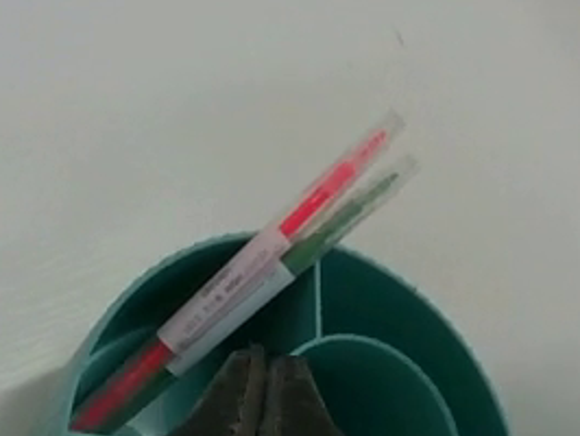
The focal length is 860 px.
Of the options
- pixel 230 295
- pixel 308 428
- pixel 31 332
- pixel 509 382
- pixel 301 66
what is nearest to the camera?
pixel 308 428

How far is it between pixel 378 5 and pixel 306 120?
11.1cm

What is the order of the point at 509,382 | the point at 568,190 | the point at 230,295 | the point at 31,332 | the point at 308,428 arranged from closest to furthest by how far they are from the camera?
the point at 308,428 → the point at 230,295 → the point at 31,332 → the point at 509,382 → the point at 568,190

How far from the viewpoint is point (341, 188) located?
260 mm

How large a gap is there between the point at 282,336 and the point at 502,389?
181 mm

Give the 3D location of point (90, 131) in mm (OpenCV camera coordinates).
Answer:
(-85, -36, 368)

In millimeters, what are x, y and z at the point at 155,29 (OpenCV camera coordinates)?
(-64, -89, 413)

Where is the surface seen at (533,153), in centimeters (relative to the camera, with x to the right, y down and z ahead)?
(14.3, -3.8, 50.4)

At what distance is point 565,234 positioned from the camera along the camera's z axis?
0.48m

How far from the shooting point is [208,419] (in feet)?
0.36

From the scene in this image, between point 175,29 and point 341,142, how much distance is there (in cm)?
9.8

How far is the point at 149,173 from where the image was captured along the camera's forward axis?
373 millimetres

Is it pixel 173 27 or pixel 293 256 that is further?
pixel 173 27

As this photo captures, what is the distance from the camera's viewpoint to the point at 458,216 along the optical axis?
449 millimetres

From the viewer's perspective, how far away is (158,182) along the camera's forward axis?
37.3 centimetres

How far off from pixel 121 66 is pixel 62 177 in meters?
0.07

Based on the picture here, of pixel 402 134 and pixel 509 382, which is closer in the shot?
pixel 509 382

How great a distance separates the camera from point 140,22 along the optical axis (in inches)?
16.15

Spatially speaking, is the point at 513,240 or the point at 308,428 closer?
the point at 308,428

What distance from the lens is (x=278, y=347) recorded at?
0.876 ft

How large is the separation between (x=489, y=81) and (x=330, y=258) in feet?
0.90

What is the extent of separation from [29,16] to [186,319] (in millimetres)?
194

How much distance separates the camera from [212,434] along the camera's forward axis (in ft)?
0.34
